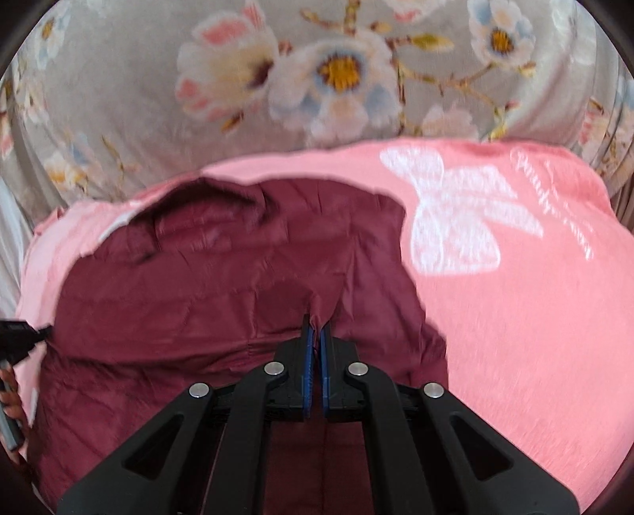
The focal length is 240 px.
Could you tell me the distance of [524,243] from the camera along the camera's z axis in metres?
0.209

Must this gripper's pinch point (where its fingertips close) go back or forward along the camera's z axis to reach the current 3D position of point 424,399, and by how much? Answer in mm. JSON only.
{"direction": "back", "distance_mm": 69}

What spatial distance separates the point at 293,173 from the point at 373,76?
20.5 cm

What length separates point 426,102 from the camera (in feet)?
1.059

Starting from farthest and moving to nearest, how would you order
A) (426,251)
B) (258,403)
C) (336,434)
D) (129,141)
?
(129,141) → (426,251) → (336,434) → (258,403)

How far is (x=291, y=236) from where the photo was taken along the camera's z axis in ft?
0.739

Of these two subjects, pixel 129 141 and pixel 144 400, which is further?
pixel 129 141

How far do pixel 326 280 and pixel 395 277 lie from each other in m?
0.051

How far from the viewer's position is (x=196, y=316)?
184 mm

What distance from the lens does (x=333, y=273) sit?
0.180m

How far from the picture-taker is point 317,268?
186mm

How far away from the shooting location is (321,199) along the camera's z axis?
25.9cm

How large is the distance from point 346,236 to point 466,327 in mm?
129

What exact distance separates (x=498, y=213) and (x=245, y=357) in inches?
12.90

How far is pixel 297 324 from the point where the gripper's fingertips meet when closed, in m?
0.035

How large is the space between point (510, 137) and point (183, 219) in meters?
0.598

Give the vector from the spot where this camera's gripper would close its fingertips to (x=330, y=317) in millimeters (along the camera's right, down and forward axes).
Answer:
(8, 4, 28)

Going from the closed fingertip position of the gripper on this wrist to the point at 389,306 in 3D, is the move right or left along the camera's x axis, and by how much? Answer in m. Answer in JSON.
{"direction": "right", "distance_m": 0.050}

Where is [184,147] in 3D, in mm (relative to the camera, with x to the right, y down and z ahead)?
(-243, -202, 369)

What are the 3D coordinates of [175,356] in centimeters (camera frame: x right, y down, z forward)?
(-10.7, 7.5, 15.1)

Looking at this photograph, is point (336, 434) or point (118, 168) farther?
point (118, 168)

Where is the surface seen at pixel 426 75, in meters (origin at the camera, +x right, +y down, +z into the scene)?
(0.175, -0.291, 0.280)

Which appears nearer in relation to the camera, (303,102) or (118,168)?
(303,102)

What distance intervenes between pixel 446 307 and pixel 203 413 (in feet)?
0.634

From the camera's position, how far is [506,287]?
18.1cm

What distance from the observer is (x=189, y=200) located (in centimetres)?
31.1

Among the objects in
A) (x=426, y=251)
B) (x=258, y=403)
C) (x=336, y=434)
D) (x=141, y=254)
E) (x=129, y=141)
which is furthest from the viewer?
(x=129, y=141)
